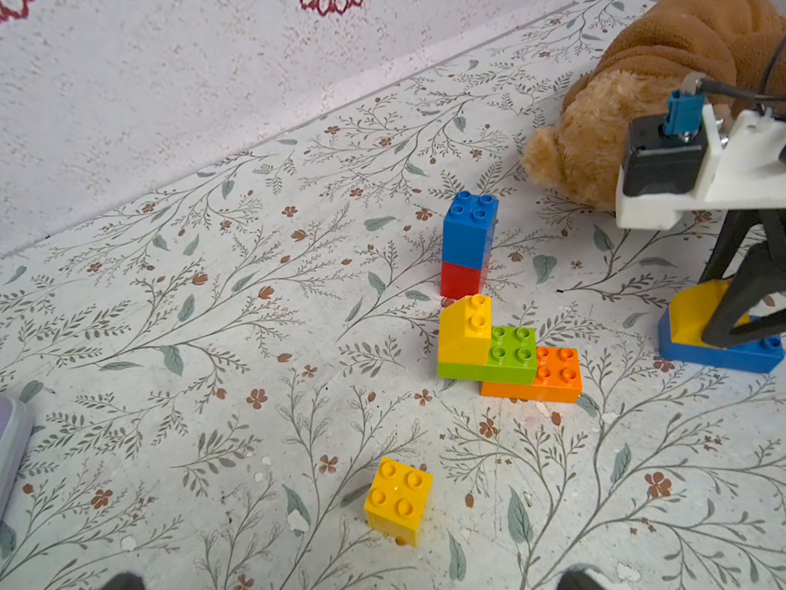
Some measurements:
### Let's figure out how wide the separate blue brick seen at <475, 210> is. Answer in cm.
The separate blue brick seen at <475, 210>: about 3.5 centimetres.

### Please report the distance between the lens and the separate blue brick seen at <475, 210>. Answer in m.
About 0.307 metres from the camera.

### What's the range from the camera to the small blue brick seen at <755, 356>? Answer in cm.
Around 28.5 centimetres.

